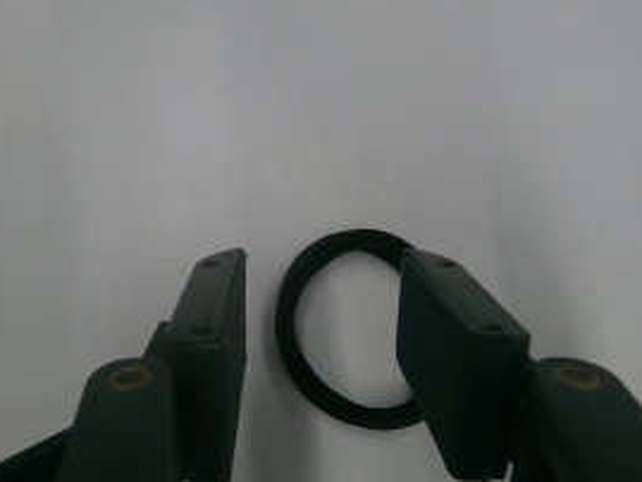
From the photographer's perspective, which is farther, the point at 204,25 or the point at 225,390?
the point at 204,25

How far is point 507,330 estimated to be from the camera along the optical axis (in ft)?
0.240

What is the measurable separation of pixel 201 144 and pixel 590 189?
0.106 m

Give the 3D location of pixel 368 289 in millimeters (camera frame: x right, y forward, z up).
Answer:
(12, 132, -12)

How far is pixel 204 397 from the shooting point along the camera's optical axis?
7.0 cm

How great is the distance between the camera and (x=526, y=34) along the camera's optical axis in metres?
0.156

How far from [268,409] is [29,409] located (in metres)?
0.056

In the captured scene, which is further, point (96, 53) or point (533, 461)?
point (96, 53)

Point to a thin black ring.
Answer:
[294,335]

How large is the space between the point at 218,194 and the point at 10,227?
0.169 ft

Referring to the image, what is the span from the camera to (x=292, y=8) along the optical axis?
0.145m

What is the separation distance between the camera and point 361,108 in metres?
0.142

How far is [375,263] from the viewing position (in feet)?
0.440

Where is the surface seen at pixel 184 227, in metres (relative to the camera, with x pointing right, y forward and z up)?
(-0.034, 0.128, 0.003)

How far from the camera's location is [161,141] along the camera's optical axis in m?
0.132

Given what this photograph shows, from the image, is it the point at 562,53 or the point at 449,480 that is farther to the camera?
the point at 562,53

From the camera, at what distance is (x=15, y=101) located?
0.418 feet

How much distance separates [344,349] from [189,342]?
0.064 m
